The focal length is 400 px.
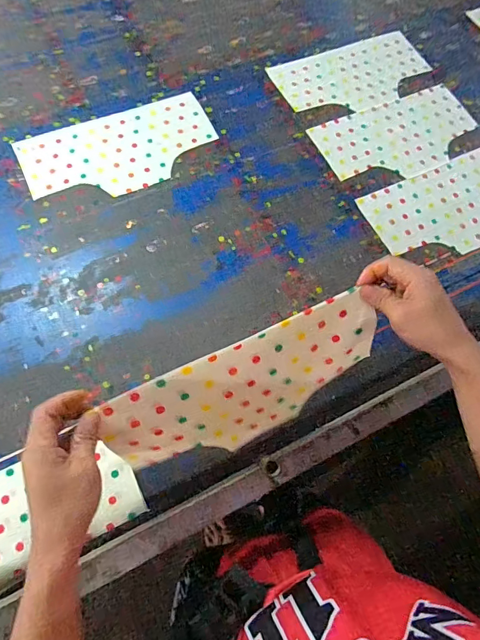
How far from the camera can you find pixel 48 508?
332mm

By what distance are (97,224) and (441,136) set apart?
2.094ft

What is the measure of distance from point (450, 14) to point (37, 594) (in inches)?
47.97

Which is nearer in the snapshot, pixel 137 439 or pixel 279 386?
pixel 137 439

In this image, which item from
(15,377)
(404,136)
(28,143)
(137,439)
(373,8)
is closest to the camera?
(137,439)

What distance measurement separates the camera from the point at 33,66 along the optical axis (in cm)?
73.1

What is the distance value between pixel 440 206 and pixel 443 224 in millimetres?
37

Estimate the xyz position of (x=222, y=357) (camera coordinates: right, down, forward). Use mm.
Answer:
(-19, 39, 411)

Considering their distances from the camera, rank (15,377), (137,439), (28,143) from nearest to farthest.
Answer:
(137,439) < (15,377) < (28,143)

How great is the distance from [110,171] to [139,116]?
129mm

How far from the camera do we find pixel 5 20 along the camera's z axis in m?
0.775

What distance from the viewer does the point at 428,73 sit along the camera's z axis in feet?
2.648

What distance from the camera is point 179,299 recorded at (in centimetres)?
58.7

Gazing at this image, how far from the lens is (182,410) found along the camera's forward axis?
0.423m

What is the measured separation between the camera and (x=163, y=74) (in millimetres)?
748

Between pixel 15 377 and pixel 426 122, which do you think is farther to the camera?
pixel 426 122

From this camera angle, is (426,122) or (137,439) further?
(426,122)

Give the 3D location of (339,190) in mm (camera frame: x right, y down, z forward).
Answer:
(171, -222, 681)

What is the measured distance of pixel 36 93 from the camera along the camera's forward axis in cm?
70.4

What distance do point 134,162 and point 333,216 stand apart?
0.348 metres

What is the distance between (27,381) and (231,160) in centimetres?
47.3

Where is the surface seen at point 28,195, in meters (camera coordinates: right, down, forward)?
(-0.336, -0.199, 0.630)

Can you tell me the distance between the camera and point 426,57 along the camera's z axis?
824 millimetres
